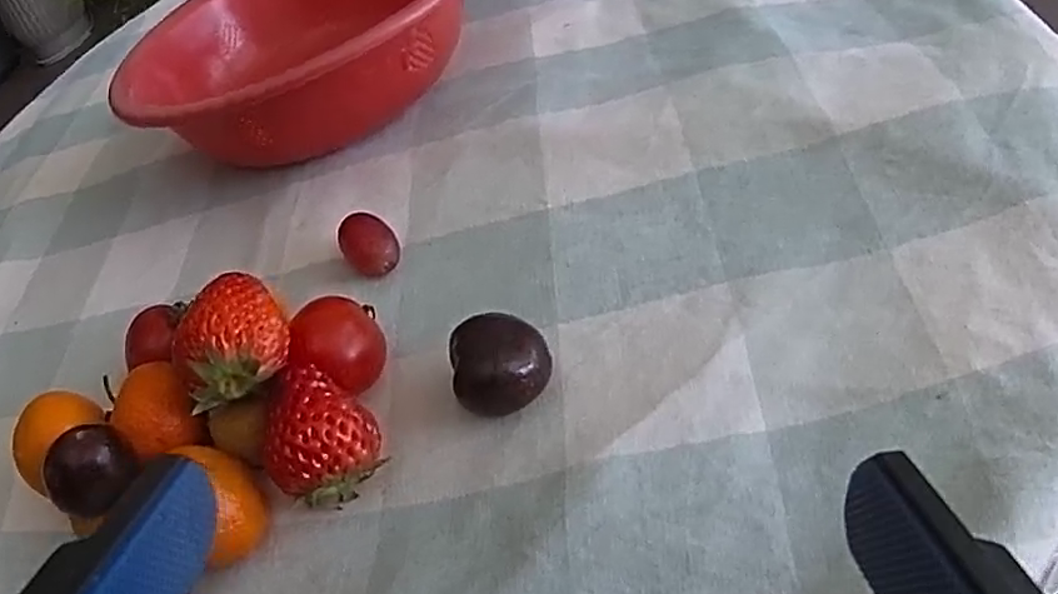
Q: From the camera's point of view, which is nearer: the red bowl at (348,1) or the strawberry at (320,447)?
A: the strawberry
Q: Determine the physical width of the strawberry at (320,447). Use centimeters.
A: about 3.1 cm
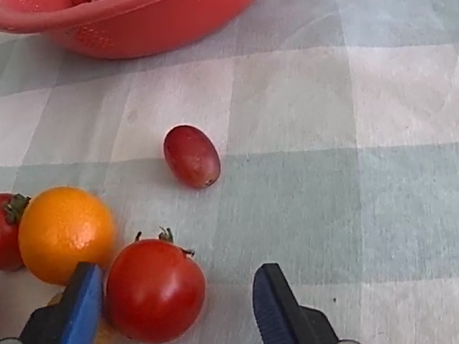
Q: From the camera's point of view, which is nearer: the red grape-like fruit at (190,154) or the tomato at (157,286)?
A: the tomato
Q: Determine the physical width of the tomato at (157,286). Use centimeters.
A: about 3.3 cm
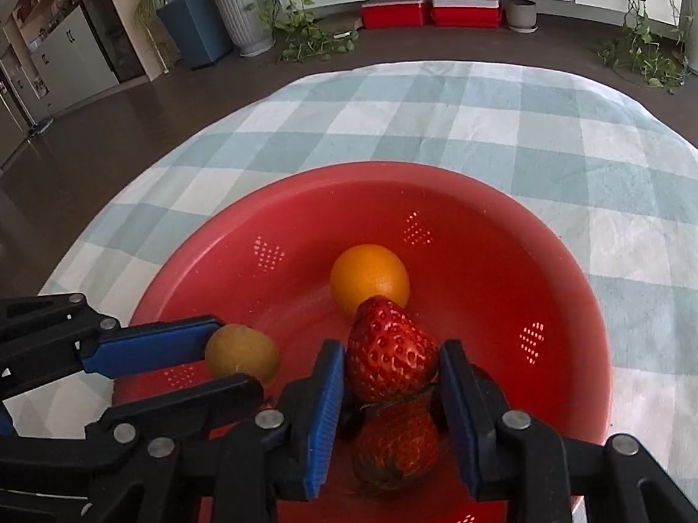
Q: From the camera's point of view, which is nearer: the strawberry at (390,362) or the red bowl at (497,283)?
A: the strawberry
